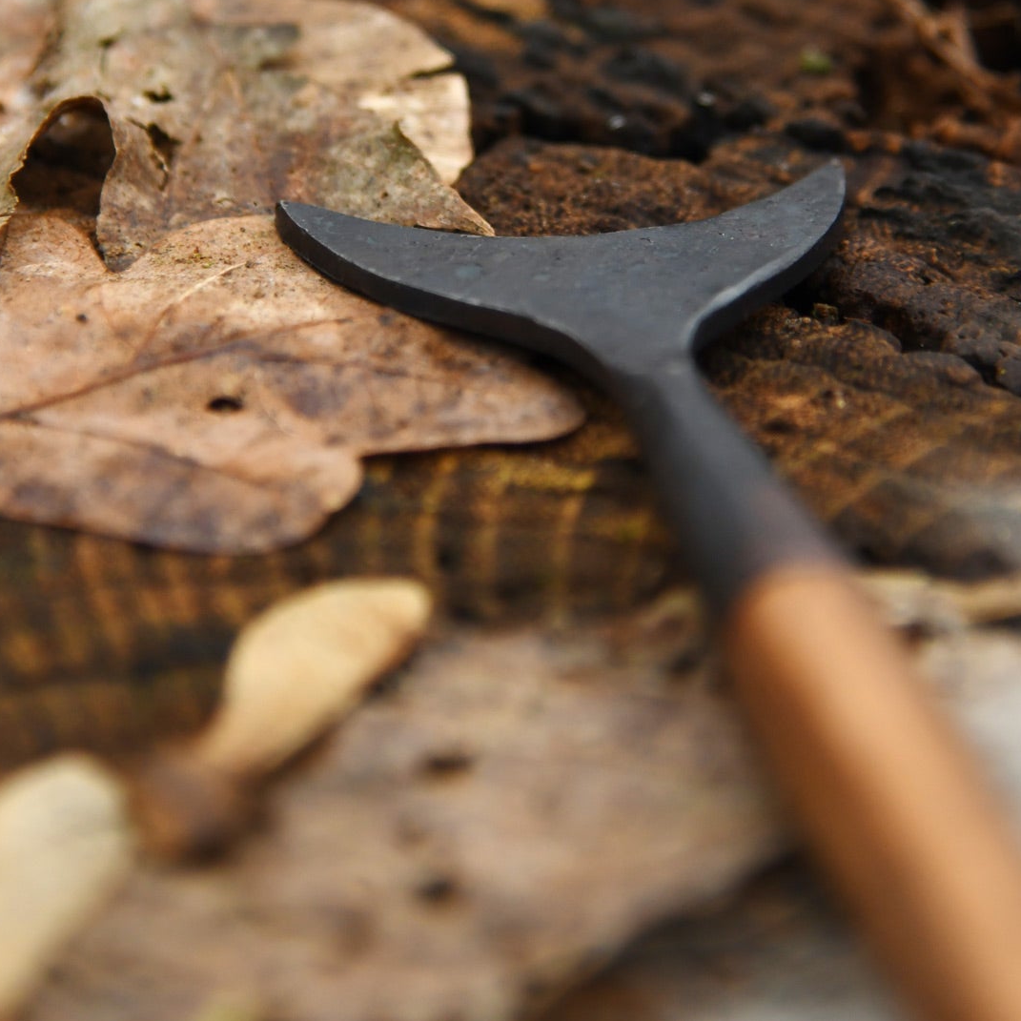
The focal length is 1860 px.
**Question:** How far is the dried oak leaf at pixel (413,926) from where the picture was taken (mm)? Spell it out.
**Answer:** one hundred fifteen millimetres

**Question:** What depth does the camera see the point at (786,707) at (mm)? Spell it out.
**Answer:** one hundred thirteen millimetres

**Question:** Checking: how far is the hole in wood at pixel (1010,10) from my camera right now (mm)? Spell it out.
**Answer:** one hundred ninety-eight millimetres

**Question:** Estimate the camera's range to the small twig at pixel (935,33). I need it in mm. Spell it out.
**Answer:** one hundred ninety-one millimetres

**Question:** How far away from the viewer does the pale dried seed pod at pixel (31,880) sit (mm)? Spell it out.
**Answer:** one hundred fifteen millimetres

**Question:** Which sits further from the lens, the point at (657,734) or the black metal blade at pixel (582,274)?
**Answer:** the black metal blade at pixel (582,274)

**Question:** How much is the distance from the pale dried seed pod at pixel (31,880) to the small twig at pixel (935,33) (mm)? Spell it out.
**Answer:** one hundred twenty-one millimetres

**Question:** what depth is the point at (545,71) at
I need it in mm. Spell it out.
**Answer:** one hundred eighty-one millimetres

